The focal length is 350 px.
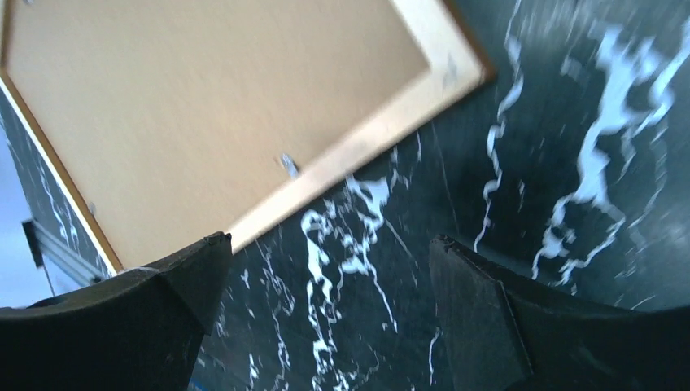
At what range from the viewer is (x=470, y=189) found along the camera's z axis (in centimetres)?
16.4

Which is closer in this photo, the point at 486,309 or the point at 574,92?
the point at 486,309

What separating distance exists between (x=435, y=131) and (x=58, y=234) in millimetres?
604

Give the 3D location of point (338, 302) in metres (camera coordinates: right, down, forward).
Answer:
(-0.005, 0.070, 0.238)

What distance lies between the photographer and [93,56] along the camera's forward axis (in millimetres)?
295

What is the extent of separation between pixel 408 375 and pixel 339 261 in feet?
0.279

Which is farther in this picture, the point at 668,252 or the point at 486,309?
the point at 668,252

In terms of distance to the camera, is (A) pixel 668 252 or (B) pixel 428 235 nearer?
(A) pixel 668 252

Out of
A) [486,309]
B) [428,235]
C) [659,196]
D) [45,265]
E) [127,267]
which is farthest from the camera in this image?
[45,265]

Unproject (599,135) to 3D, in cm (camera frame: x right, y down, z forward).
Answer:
(9.5, -2.4, 13.1)

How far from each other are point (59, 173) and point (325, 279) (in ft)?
1.238

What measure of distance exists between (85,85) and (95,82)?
0.84 inches

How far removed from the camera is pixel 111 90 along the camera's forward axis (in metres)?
0.295

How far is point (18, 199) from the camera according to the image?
564 millimetres

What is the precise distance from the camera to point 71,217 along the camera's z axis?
1.542 feet

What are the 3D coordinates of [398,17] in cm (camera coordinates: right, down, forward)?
(2.3, -8.1, 15.6)

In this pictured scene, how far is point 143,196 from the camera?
0.323m

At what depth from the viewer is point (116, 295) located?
8.0 centimetres

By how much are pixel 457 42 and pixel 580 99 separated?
5.1 centimetres

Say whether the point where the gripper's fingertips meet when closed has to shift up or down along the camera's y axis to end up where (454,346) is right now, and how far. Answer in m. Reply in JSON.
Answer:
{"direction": "down", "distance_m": 0.031}

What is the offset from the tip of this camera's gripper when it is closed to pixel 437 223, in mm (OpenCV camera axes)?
(54, -5, 30)

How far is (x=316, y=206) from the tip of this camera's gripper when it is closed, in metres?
0.073

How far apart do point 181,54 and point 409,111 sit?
16.5 cm

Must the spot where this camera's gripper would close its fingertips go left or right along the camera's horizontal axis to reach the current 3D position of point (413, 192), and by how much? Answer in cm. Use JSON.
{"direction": "right", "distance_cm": 4.3}

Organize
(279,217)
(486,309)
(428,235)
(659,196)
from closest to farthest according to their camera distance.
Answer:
(486,309) < (659,196) < (428,235) < (279,217)

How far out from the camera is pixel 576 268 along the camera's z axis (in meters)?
0.150

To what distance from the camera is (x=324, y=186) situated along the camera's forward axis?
20.5 centimetres
